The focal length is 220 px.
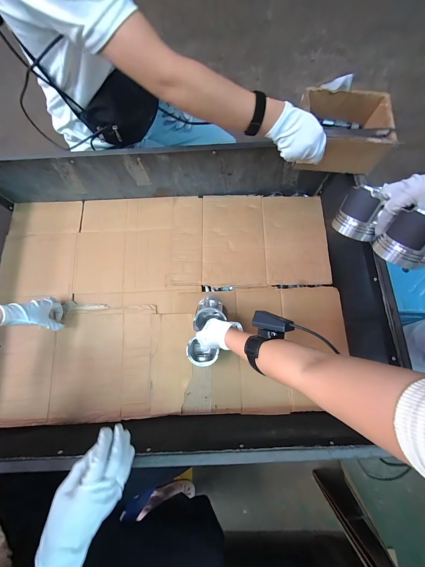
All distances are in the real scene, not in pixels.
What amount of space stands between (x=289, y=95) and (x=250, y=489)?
2.702 metres

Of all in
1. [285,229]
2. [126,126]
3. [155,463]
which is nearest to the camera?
[155,463]

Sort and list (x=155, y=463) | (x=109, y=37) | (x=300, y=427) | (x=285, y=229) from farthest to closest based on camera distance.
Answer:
(x=285, y=229) > (x=300, y=427) > (x=155, y=463) > (x=109, y=37)

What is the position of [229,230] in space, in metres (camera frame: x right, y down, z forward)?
(0.057, -0.177, 0.751)

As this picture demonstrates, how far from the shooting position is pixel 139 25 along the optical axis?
34.6cm

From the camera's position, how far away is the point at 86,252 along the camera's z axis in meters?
0.745

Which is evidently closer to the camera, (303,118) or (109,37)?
(109,37)

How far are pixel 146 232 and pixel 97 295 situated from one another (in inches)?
10.12

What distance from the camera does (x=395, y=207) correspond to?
0.360m

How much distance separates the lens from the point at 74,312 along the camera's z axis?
683 millimetres

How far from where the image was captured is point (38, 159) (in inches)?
23.73

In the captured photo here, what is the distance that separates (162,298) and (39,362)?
40.5 cm

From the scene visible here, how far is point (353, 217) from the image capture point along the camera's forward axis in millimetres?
420

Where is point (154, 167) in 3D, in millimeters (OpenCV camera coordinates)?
(-171, -341, 654)

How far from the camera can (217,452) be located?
0.438m

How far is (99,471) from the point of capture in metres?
0.349

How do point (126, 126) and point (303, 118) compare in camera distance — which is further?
point (126, 126)

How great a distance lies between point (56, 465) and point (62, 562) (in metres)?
0.156

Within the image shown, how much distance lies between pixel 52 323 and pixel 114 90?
1.973 ft

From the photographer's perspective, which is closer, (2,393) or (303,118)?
(303,118)

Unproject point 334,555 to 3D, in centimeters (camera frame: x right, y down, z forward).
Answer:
(44.7, 99.9, 82.1)

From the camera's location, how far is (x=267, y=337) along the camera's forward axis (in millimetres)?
392

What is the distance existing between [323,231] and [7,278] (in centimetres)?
102.8
